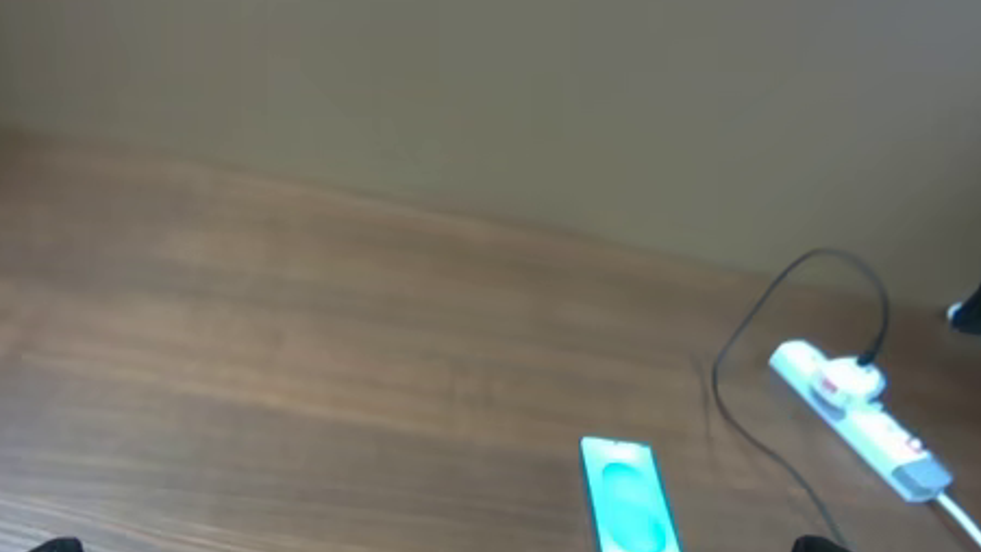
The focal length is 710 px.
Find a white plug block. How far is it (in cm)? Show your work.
Location: (890, 450)
Edges: (797, 341), (945, 488)
Apparent size = √((945 - 797)² + (488 - 341)²) = 209 px
True size ≈ 20.2 cm
Depth = focal length × true size / apparent size = 710 × 20.2 / 209 = 68.6 cm
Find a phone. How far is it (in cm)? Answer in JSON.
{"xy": [636, 527], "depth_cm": 57.2}
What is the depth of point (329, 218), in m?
0.835
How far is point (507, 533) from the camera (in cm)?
54.6
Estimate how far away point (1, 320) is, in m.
0.599
